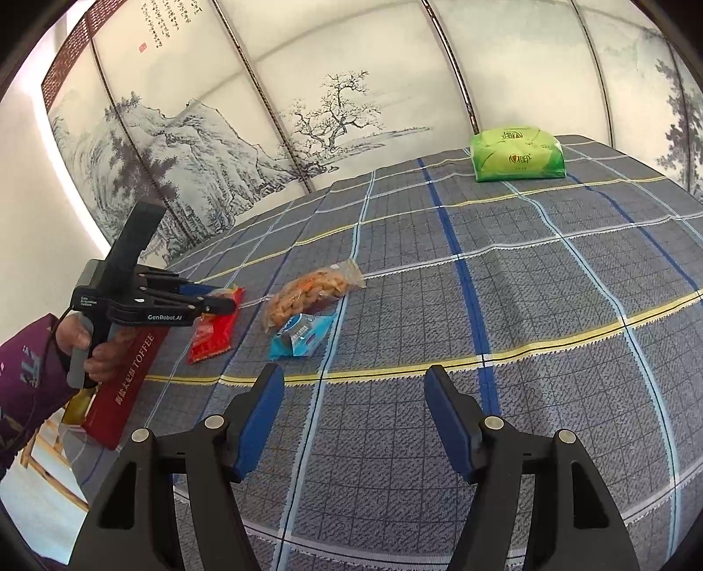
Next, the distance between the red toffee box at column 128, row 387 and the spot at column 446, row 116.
82.7 centimetres
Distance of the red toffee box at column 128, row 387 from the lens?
24.4 centimetres
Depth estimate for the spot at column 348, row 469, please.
12.1 centimetres
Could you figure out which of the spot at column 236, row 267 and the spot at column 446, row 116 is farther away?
the spot at column 446, row 116
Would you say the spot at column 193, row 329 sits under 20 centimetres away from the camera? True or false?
false
